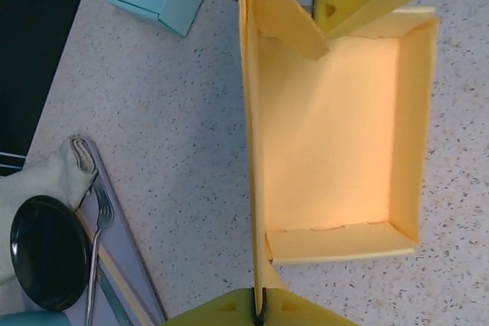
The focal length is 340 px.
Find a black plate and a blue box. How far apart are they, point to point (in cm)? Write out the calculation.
Black plate: at (51, 249), depth ≈ 43.9 cm
Blue box: at (165, 0), depth ≈ 35.7 cm
Gap in the image plane ≈ 32.8 cm
Depth gap = 43.9 - 35.7 = 8.2 cm
Distance = √(gap in the image plane² + depth gap²) = √(32.8² + 8.2²) = 33.8 cm
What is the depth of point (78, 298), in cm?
41.6
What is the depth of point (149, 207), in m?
0.397
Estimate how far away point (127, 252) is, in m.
0.400
